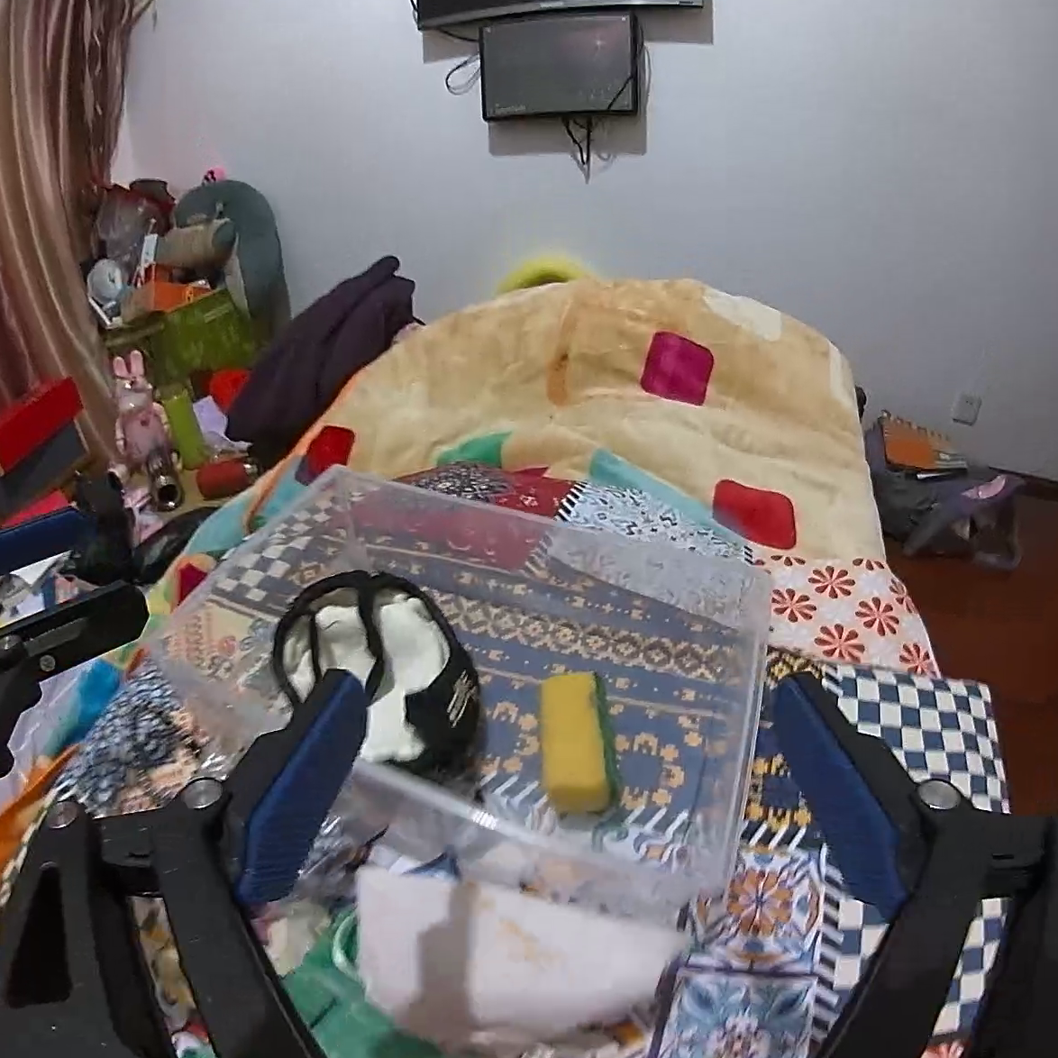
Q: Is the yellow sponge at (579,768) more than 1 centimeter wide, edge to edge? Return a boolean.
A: True
